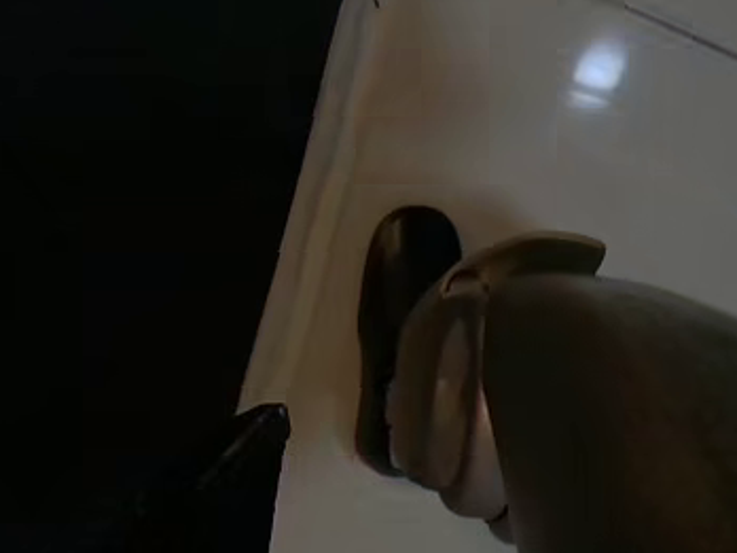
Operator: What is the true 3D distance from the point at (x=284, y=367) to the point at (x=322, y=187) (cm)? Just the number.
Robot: 12
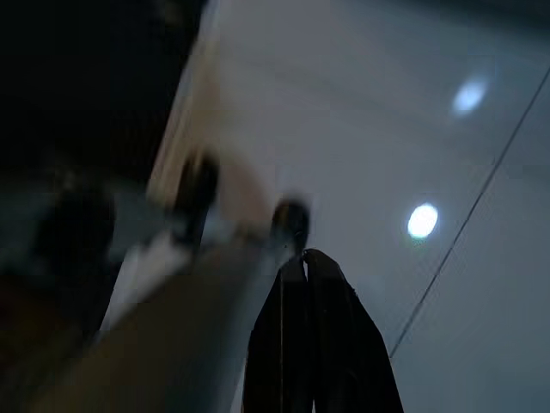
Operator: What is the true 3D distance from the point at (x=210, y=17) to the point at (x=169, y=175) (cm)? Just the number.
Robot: 30
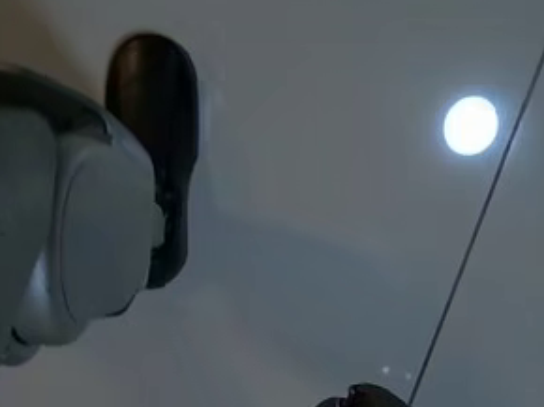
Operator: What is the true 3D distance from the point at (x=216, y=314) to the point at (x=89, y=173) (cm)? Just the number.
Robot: 38
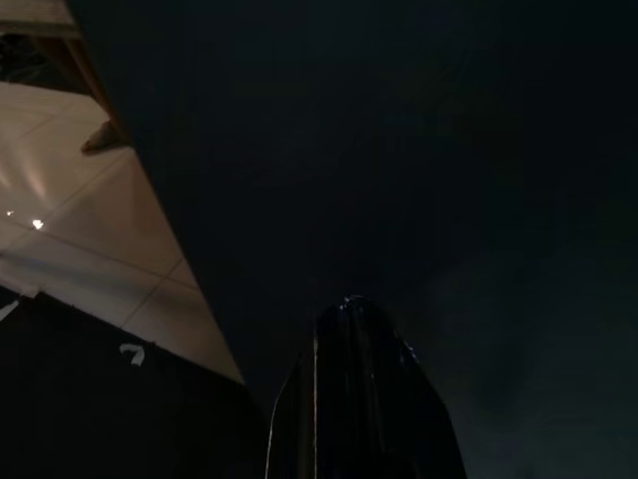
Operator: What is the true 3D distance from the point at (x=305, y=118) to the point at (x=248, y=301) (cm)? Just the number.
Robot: 6
